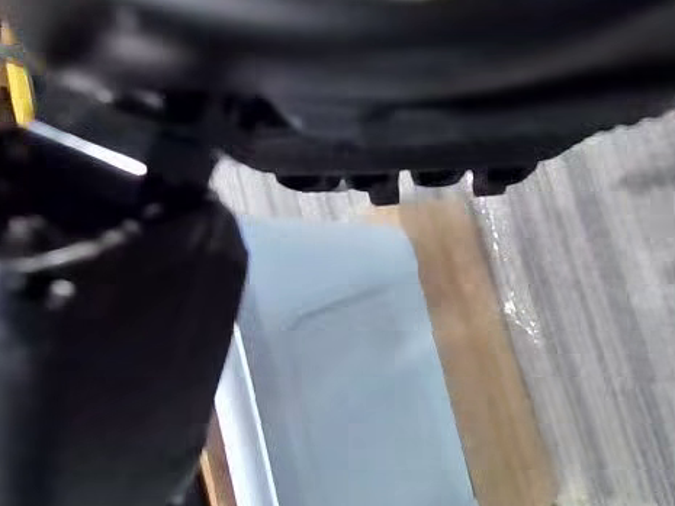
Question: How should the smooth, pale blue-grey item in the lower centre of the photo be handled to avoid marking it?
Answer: It should be handled gently, keeping hard edges away from its surface.

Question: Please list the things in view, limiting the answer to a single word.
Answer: Gripper

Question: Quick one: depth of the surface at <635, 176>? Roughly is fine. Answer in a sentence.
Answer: From the viewpoint of this photo, the surface at <635, 176> is 592 millimetres away.

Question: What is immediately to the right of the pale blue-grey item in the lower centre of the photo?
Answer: A plain brown strip

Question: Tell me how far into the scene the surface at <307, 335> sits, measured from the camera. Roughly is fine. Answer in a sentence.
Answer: Along the camera's viewing axis, the surface at <307, 335> is 437 millimetres out.

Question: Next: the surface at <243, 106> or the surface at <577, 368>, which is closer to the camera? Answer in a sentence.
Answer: Of the two, the surface at <243, 106> and the surface at <577, 368>, the one nearest the camera is the surface at <243, 106>.

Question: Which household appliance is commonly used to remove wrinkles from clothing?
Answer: A clothes iron

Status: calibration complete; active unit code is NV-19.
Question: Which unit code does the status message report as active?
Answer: NV-19

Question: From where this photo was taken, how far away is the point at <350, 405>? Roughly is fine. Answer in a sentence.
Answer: In this image, the depth of the point at <350, 405> is roughly 466 millimetres.

